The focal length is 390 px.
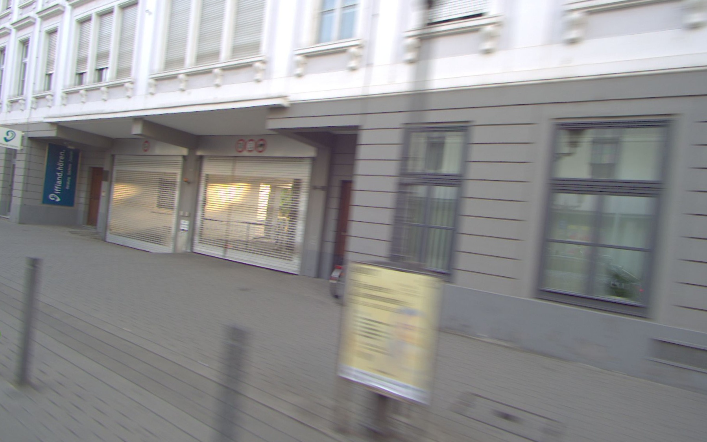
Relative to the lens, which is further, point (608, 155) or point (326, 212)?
point (326, 212)

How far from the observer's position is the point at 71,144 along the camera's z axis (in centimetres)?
1680

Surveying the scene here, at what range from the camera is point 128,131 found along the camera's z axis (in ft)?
43.9

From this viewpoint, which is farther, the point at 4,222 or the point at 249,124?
the point at 4,222

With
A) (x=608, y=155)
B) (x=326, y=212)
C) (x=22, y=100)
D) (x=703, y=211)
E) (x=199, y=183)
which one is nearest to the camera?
(x=703, y=211)

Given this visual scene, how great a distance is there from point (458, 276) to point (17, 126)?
18878 mm

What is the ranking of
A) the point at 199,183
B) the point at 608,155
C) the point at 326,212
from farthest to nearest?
the point at 199,183 → the point at 326,212 → the point at 608,155

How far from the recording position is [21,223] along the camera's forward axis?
1563 centimetres

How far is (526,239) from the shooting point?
5665 mm

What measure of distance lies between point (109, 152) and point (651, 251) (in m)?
17.8

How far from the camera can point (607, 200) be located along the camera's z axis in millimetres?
5191

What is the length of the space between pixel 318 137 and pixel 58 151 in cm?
1335

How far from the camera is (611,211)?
221 inches

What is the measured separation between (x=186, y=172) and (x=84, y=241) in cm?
428

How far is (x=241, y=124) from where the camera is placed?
10257 mm

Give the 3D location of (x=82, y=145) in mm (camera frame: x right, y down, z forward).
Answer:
(-11690, -3126, 17199)

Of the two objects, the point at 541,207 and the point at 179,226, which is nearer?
the point at 541,207

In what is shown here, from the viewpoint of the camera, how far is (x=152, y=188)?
56.9 ft

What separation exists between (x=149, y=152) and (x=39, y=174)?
5.48 meters

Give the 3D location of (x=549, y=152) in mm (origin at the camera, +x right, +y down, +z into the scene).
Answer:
(2847, -955, 5607)

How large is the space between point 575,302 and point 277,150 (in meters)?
8.26

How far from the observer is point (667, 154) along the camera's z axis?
191 inches

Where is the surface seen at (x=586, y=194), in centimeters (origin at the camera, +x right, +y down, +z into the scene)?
(323, -35, 532)
